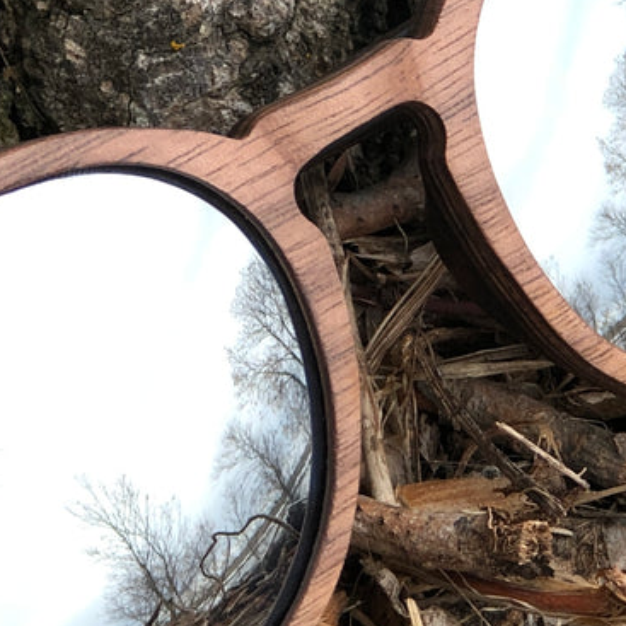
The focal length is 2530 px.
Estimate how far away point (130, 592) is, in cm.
23.3
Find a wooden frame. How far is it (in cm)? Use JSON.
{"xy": [253, 178], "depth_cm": 24.2}
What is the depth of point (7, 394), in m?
0.231
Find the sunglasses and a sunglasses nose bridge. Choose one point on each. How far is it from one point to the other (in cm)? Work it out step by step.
Sunglasses: at (191, 335), depth: about 24.1 cm
Sunglasses nose bridge: at (338, 104), depth: about 24.8 cm
Difference across the image: about 2.6 cm
Depth difference = 24.8 - 24.1 = 0.7 cm
Distance = sqrt(difference across the image^2 + depth difference^2) = sqrt(2.6^2 + 0.7^2) = 2.7 cm
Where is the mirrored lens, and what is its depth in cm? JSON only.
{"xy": [53, 464], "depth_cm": 23.3}
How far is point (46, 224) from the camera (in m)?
0.234
